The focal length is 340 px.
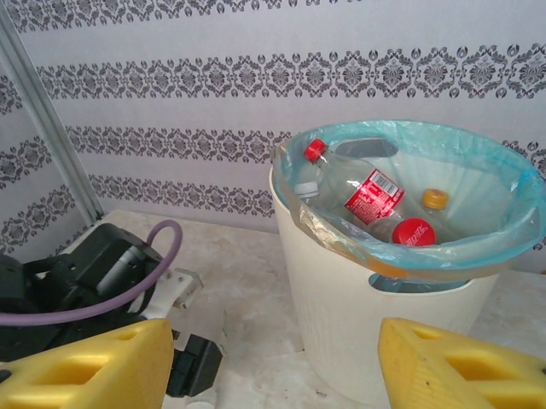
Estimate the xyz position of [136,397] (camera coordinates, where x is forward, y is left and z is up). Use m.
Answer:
(0.071, 0.029, -0.041)

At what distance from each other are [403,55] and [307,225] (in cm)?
35.8

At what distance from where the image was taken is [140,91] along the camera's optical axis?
669 millimetres

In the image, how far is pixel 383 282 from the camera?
292 millimetres

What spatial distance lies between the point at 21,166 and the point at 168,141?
1.129ft

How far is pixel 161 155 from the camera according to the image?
0.749m

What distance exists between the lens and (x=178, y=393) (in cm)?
34.5

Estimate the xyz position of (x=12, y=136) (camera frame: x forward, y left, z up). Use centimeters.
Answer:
(72.0, 56.6, 15.5)

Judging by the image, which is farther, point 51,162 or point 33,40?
point 51,162

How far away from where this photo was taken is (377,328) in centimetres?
32.3

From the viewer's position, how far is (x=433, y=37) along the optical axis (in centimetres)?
46.0

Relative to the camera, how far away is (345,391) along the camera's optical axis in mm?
439

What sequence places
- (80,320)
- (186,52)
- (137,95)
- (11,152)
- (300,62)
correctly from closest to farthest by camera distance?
(80,320)
(300,62)
(186,52)
(137,95)
(11,152)

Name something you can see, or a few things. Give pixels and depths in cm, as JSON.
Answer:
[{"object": "red label", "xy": [372, 194], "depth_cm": 39.5}, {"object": "red cap", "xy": [414, 232], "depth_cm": 25.9}, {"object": "cream bin", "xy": [358, 298], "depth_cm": 30.5}]

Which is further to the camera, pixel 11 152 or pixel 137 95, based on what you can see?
pixel 11 152

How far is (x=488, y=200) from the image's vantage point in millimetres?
374

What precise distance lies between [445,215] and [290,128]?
304 millimetres

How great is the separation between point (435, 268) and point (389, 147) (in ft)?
0.861
